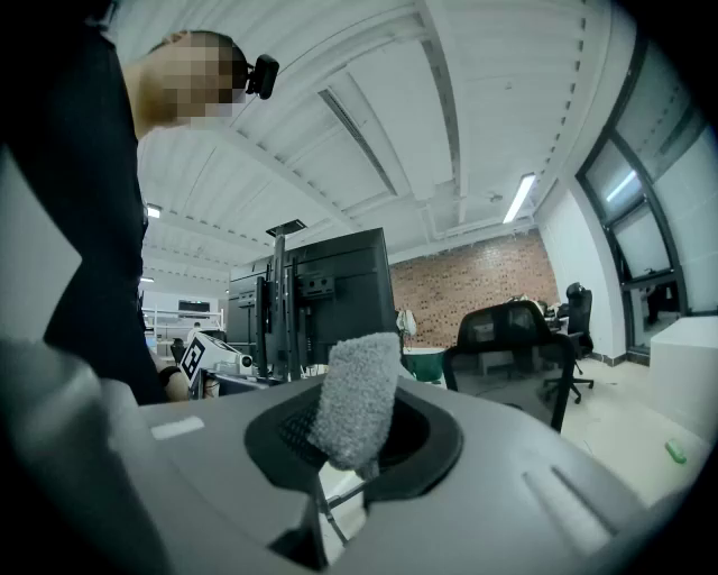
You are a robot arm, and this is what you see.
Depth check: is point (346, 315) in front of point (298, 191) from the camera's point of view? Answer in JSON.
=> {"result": true}
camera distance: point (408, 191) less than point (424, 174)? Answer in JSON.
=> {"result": false}
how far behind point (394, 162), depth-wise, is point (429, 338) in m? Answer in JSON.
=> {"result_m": 1.88}
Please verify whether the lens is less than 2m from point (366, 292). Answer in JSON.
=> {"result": true}
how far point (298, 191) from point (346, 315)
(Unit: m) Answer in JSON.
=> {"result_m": 1.73}
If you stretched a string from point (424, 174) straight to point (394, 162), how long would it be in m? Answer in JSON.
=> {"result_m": 0.38}
